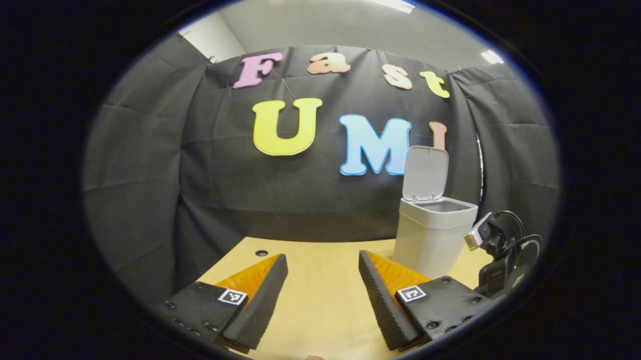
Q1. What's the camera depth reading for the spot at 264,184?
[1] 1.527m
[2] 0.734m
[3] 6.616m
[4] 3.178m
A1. 2

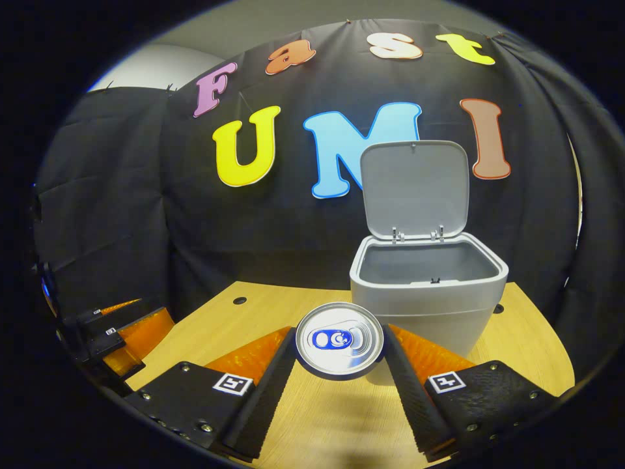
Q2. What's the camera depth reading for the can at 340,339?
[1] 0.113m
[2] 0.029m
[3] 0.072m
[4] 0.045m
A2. 1

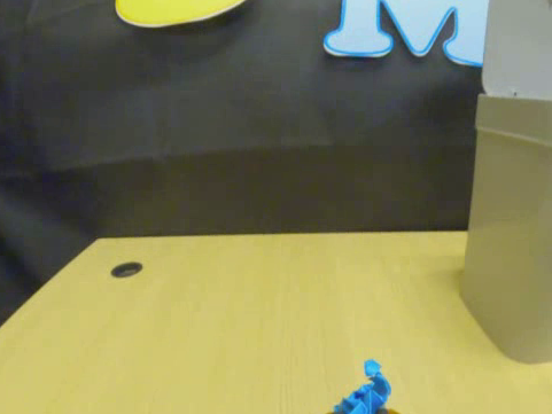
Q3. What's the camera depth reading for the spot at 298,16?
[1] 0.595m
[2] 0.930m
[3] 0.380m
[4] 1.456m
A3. 1

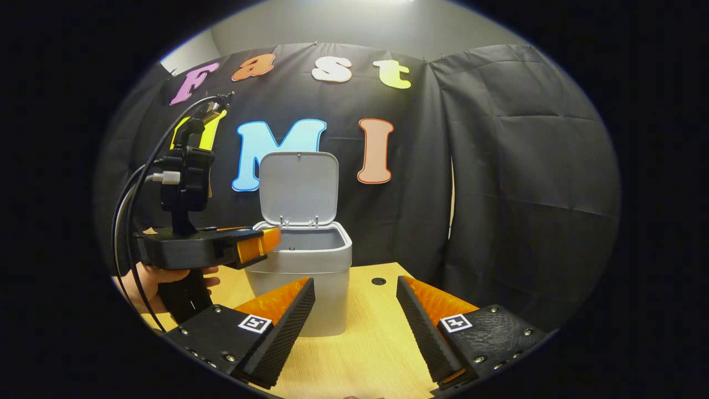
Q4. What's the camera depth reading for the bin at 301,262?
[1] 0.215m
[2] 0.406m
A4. 1

